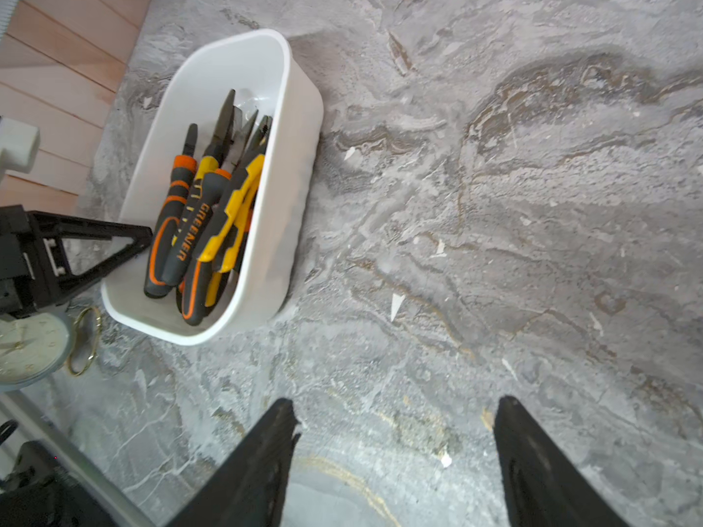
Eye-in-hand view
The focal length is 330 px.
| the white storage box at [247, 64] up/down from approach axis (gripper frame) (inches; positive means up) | 3.1 |
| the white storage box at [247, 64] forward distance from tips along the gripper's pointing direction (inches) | 11.2 |
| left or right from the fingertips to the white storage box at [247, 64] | left |
